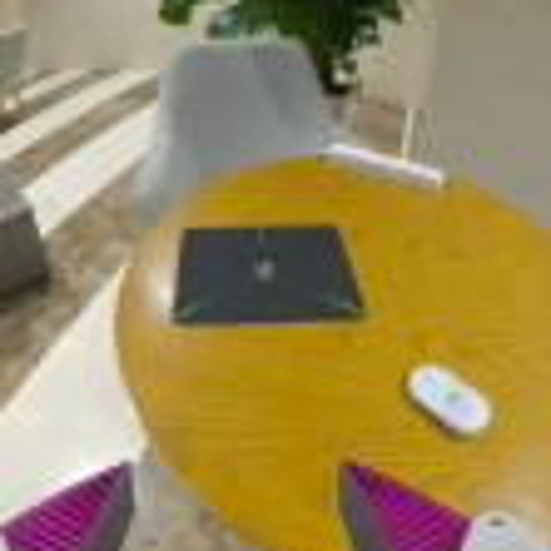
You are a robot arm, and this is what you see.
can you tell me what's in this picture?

a round wooden table holds a dark rectangular item with green markings, a small white rounded object and a long white object, with a grey chair and a leafy plant behind it and the gripper's magenta-and-grey fingers at the bottom.

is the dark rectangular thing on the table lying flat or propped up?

it's lying flat on the table.

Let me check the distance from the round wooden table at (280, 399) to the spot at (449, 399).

19cm

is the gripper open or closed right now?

it's open

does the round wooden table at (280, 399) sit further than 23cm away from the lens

yep

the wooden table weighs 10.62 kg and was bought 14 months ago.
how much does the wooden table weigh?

10.62 kg

